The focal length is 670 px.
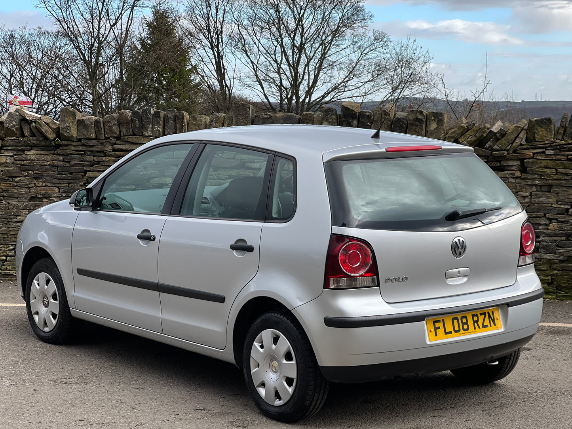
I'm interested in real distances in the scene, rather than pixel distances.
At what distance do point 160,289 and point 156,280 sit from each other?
0.22 feet

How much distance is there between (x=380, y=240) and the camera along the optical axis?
3311mm

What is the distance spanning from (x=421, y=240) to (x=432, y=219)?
0.15m

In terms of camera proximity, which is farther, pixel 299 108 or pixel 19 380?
pixel 299 108

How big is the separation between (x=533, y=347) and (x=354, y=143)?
273 centimetres

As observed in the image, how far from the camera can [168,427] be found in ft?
11.7

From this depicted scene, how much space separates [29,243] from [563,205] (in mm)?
5436

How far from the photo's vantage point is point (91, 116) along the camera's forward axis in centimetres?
877

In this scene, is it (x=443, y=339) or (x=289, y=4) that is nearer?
(x=443, y=339)

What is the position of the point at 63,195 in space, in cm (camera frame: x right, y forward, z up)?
(-293, 881, 25)

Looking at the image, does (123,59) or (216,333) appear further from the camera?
(123,59)

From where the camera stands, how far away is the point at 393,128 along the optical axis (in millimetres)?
7719

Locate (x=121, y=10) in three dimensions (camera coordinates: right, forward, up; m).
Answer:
(-7.08, 28.75, 8.78)

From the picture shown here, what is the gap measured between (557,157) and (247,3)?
92.7 ft

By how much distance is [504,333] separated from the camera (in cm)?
361

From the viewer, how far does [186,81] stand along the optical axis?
1266 inches

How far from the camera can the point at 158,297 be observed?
4.25 m

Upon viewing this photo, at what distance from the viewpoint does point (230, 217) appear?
3.91 metres

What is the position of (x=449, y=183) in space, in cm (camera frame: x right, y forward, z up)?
(90, 368, 17)

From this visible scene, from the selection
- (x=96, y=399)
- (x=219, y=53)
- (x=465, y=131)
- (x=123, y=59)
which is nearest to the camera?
(x=96, y=399)

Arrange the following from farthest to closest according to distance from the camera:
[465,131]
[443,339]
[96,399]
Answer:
1. [465,131]
2. [96,399]
3. [443,339]

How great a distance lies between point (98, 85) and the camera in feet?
92.9

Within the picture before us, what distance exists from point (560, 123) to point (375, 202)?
182 inches
